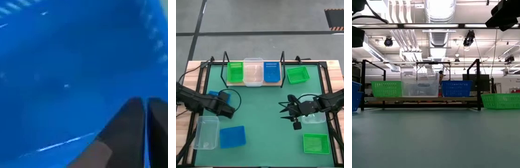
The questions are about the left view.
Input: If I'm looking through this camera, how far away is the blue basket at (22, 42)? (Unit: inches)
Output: 8.4 inches
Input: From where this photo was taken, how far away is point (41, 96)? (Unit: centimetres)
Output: 21.3 centimetres
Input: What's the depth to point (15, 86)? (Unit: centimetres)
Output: 21.7 centimetres
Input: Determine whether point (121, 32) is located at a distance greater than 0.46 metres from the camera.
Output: no
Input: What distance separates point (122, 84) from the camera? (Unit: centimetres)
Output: 19.8 centimetres
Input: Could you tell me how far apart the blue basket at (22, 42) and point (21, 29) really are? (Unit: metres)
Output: 0.008 metres
